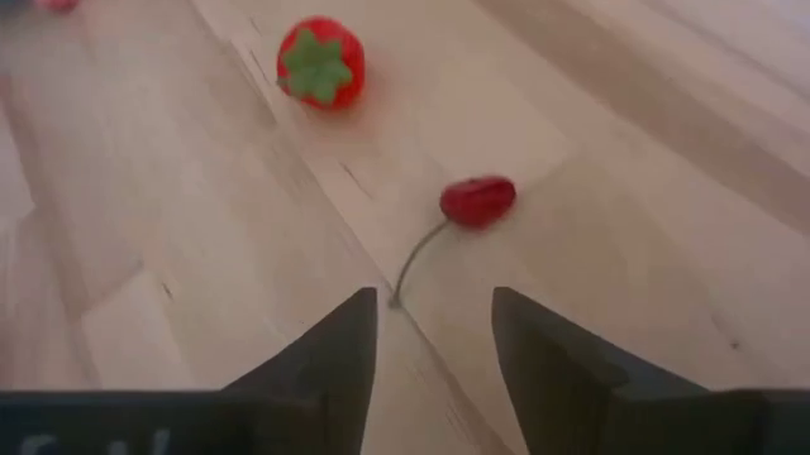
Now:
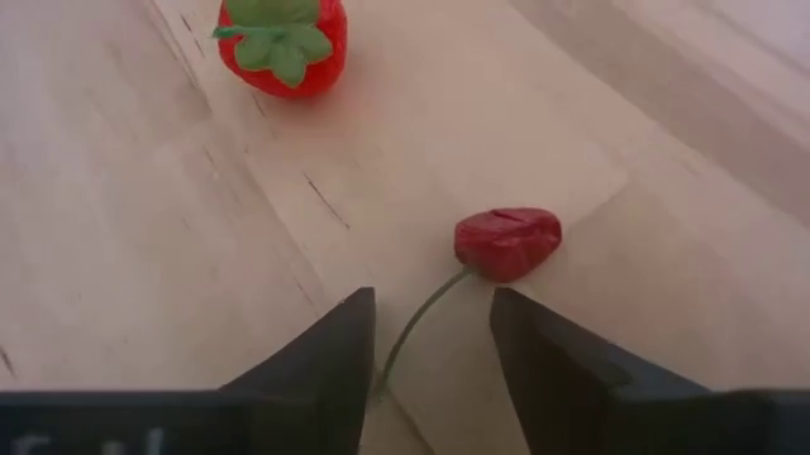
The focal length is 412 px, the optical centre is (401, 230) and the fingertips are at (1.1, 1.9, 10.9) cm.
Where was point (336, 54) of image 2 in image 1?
[356, 79]
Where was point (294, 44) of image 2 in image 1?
[326, 77]
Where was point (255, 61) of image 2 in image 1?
[301, 92]
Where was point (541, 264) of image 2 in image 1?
[502, 215]
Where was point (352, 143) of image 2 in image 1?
[375, 137]
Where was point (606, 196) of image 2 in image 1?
[558, 162]
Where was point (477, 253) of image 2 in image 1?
[454, 208]
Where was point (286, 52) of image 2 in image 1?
[322, 83]
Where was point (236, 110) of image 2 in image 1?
[293, 120]
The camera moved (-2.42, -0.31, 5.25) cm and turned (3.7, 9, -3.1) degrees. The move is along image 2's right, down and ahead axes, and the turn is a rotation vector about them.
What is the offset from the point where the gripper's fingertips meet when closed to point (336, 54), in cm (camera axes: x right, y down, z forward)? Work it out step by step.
In image 1: (356, 79)
Lens distortion: small
Corrected for the turn = (356, 79) rotated by (-3.7, -9, 3.1) degrees = (298, 101)
Parallax in y = 101 - 54 = 47 px
Pixels from centre = 101 - 230 = -129 px
Depth = (focal length * move down - pixels from centre * move ahead) / parallax = (412 * (-0.31) - (-129) * 5.25) / 47 = (-127.72 - (-677.25)) / 47 = 549.53 / 47 = 11.7 cm
Right of the camera = (x - centre x) * depth / focal length = (336 - 401) * 11.7 / 412 = -1.8 cm
Down from the camera = (y - centre y) * depth / focal length = (54 - 230) * 11.7 / 412 = -5.0 cm
From the fingertips = (right, down, depth) - fingertips = (-1.8, -5.0, 11.7) - (1.1, 1.9, 10.9) = (-2.9, -6.9, 0.8) cm
Between the fingers? no
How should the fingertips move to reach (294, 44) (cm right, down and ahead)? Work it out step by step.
In image 1: (326, 77)
Lens distortion: small
Corrected for the turn = (326, 77) rotated by (-3.7, -9, 3.1) degrees = (267, 96)
Parallax in y = 96 - 44 = 52 px
Pixels from centre = 96 - 230 = -134 px
Depth = (focal length * move down - pixels from centre * move ahead) / parallax = (412 * (-0.31) - (-134) * 5.25) / 52 = (-127.72 - (-703.5)) / 52 = 575.78 / 52 = 11.1 cm
Right of the camera = (x - centre x) * depth / focal length = (294 - 401) * 11.1 / 412 = -2.9 cm
Down from the camera = (y - centre y) * depth / focal length = (44 - 230) * 11.1 / 412 = -5.0 cm
From the fingertips = (right, down, depth) - fingertips = (-2.9, -5.0, 11.1) - (1.1, 1.9, 10.9) = (-4.0, -6.9, 0.2) cm
Between the fingers? no
